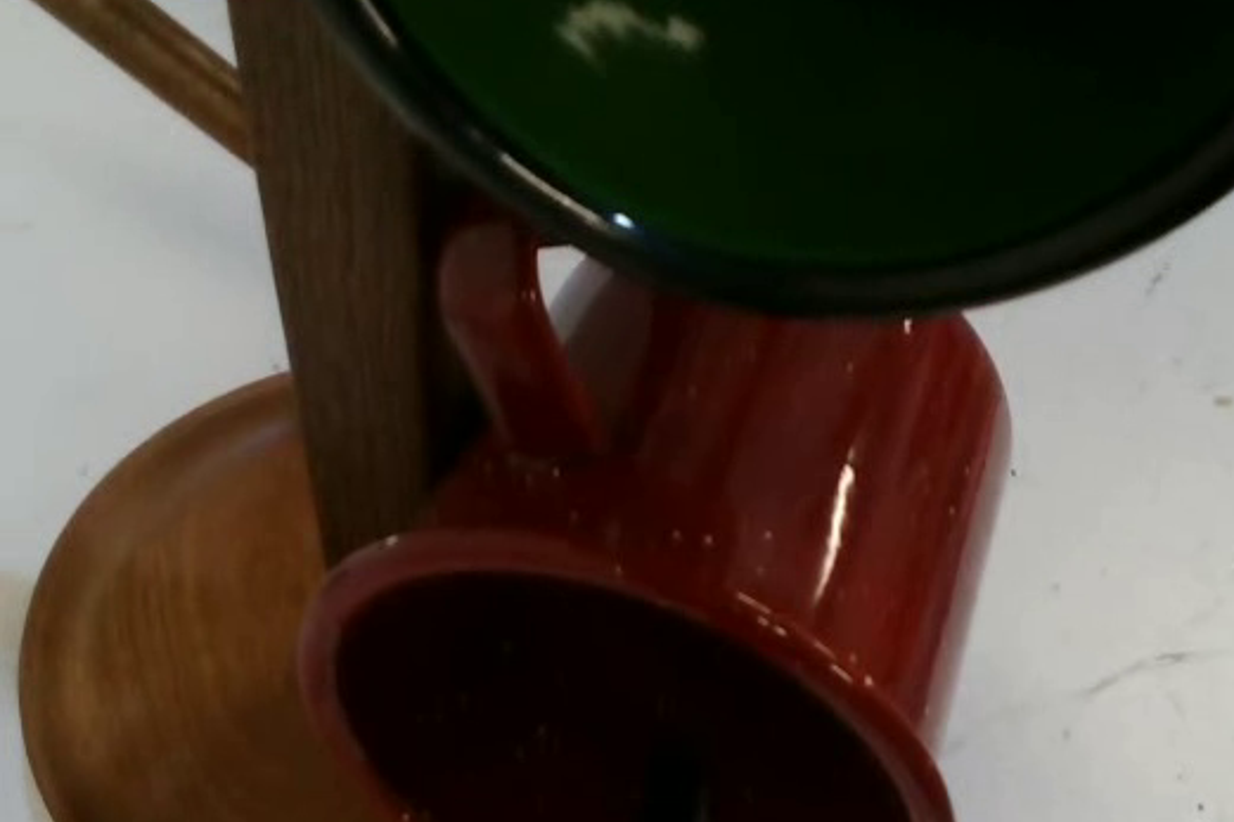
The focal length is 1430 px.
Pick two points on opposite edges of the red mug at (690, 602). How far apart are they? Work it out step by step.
Actual size ≈ 8.3 cm
Endpoints: (386, 542), (958, 655)
Size in pixels = √((958 - 386)² + (655 - 542)²) = 583 px
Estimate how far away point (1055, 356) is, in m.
0.391
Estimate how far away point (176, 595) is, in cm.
29.2
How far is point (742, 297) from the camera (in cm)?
13.3
